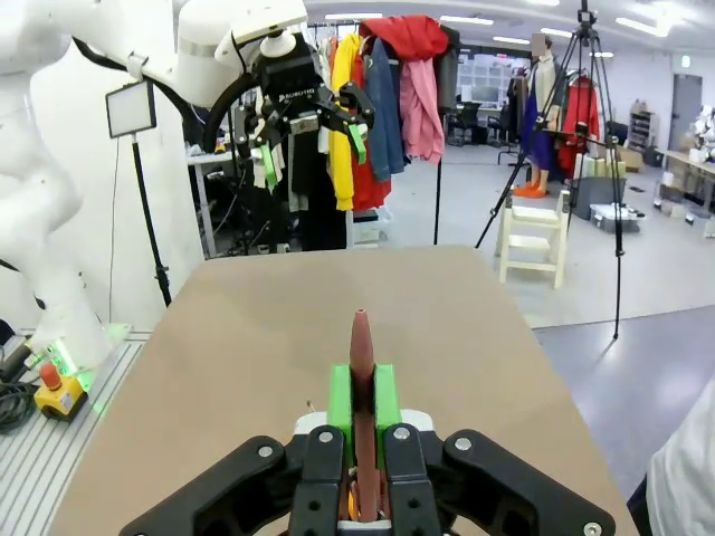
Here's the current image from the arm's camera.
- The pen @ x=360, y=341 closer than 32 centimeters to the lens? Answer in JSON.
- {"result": true}
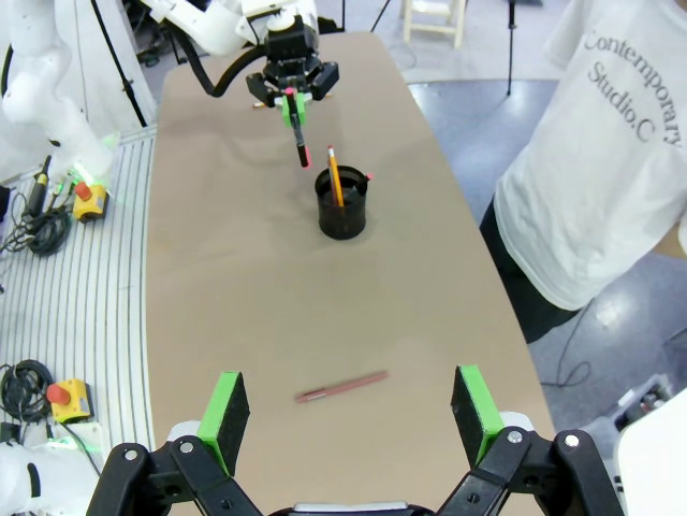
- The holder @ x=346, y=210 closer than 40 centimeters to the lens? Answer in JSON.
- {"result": false}
